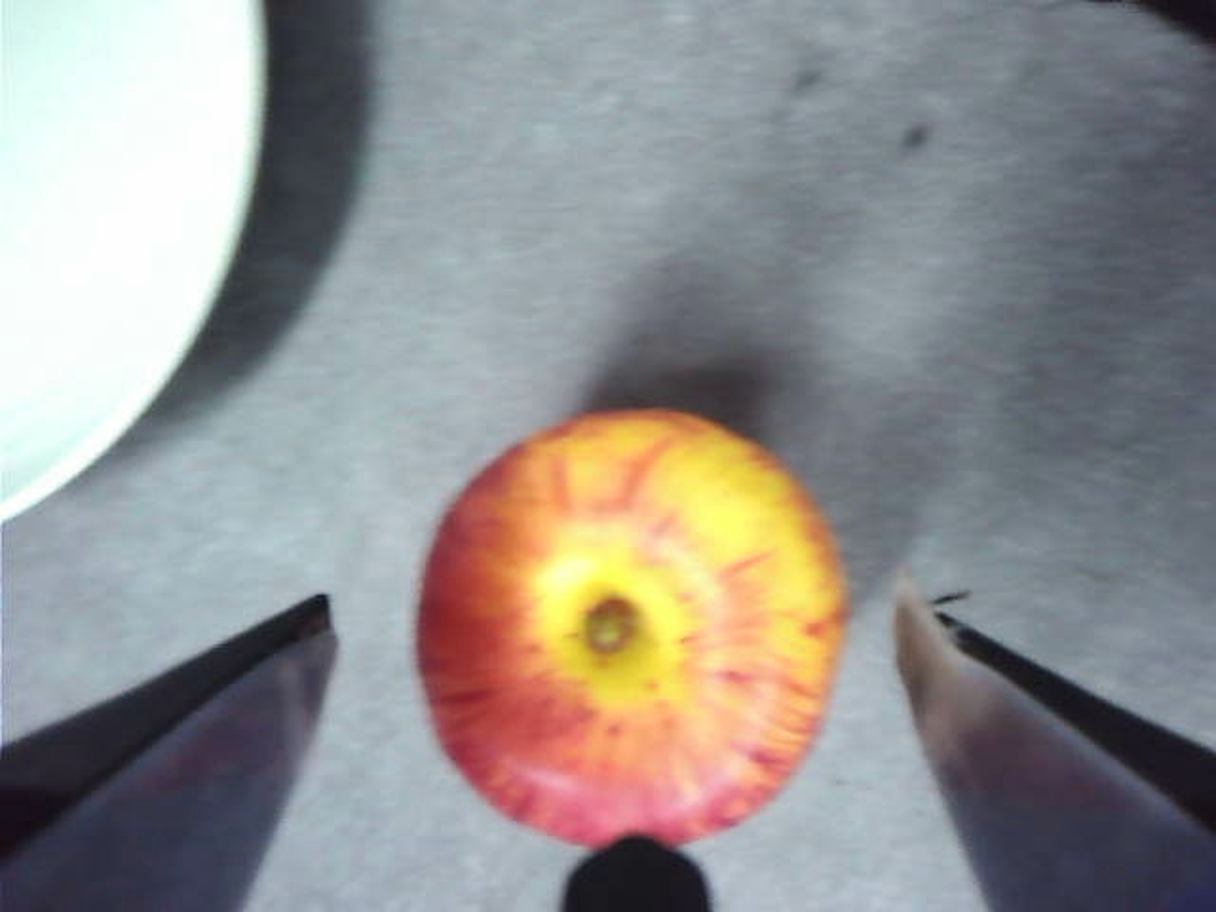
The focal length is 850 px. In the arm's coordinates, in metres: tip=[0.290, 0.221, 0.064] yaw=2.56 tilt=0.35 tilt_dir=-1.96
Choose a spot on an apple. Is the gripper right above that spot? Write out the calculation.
Apple: pixel (631, 616)
Going straight down, the gripper lands at: (622, 618)
Offset right in the image ≈ 0.002 m
Offset up in the image ≈ 0.001 m
Image right, in the arm's axes = (cos(yaw), sin(yaw)) = (cos(2.56), sin(2.56)) = (-0.836, 0.549)
Image up, in the arm's axes = (-sin(yaw), cos(yaw)) = (-0.549, -0.836)
Move = offset right × image right + offset up × image up = 0.002 × (-0.836, 0.549) + 0.001 × (-0.549, -0.836) = (-0.002, 0.000) m
Goal = tip + move = (0.290, 0.221) + (-0.002, 0.000) = (0.288, 0.221) m
Distance to move = √((-0.002)² + 0.000²) = 0.002 m
Lined up (within 0.02 m)? 0.002 < 0.02, so yes
